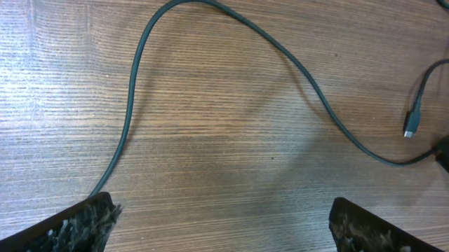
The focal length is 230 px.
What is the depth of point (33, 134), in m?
0.170
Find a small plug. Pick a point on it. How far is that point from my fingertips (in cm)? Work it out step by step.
Where the fingertips would meet: pixel (222, 207), depth: about 9.5 cm
Small plug: pixel (414, 115), depth: about 26.0 cm
Forward = object depth - fingertip depth = 26.0 - 9.5 = 16.5 cm
Right of the fingertips: about 22.0 cm
Down from the fingertips: about -4.7 cm
Total distance = sqrt(forward^2 + right^2 + down^2) = sqrt(16.5^2 + 22.0^2 + (-4.7)^2) = 27.9 cm
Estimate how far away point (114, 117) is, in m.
0.183
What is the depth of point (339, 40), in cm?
22.8
